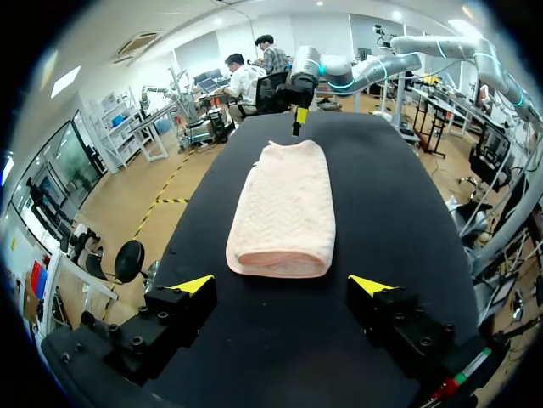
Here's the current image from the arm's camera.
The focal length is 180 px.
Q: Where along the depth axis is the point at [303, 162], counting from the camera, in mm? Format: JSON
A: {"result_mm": 432}
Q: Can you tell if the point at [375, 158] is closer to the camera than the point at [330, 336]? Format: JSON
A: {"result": false}
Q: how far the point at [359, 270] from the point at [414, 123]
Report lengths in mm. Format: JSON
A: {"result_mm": 2859}
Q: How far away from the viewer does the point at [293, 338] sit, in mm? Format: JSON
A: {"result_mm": 216}
